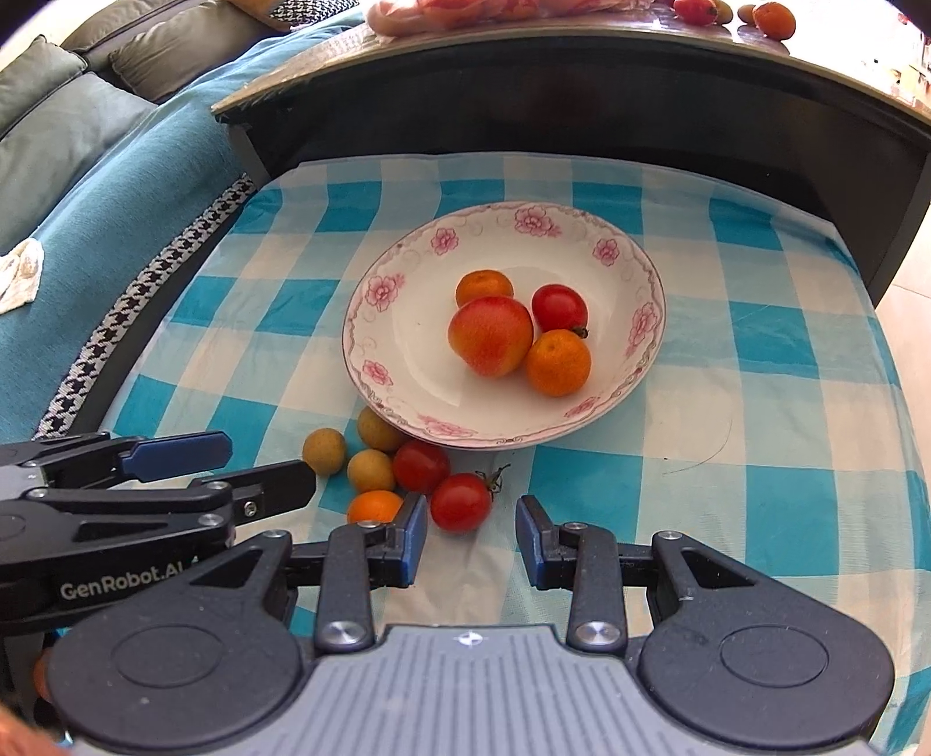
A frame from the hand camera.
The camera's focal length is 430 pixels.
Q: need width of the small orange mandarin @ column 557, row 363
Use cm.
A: 3 centimeters
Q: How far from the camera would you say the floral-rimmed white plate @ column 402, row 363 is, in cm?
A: 25 centimeters
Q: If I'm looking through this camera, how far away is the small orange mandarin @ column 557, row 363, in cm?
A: 21 centimeters
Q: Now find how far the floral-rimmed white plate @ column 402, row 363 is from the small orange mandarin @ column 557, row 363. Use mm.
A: 95 millimeters
